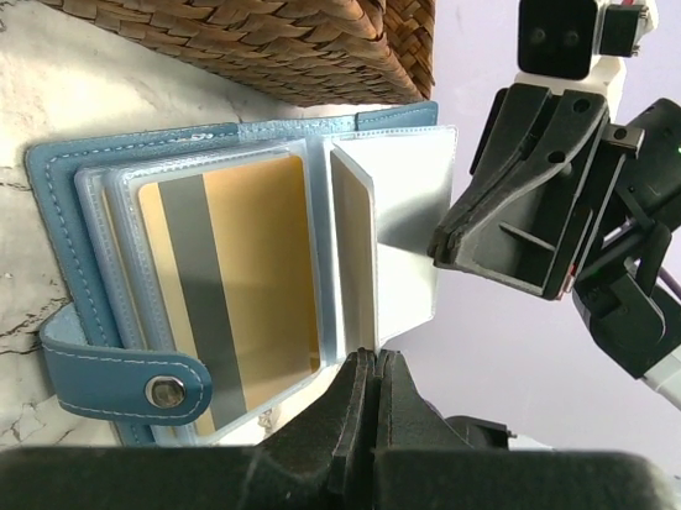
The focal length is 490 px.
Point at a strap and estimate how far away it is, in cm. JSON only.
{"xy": [103, 383], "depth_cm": 11.9}
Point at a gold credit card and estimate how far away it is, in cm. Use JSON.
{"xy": [226, 229], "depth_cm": 14.7}
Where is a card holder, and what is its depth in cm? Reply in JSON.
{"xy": [89, 361], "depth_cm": 11.7}
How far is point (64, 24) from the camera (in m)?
0.126
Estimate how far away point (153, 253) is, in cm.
13.2
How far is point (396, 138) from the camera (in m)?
0.178
